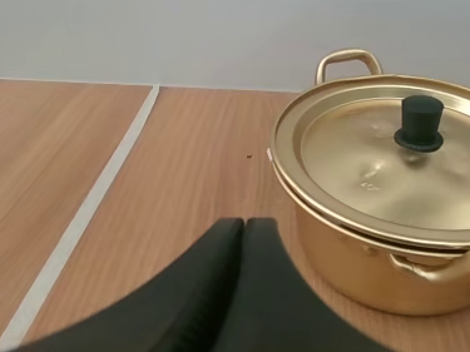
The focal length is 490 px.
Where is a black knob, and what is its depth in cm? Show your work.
Location: (421, 123)
Edge pixels: (418, 94), (418, 150)
Span in pixels = 150 - 94 = 56 px
True span ~ 3.2 cm
Distance = focal length * true span / span in pixels = 490 * 3.2 / 56 = 28.0 cm
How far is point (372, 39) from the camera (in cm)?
46.9
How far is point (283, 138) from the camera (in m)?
0.291
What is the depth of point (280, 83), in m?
0.496
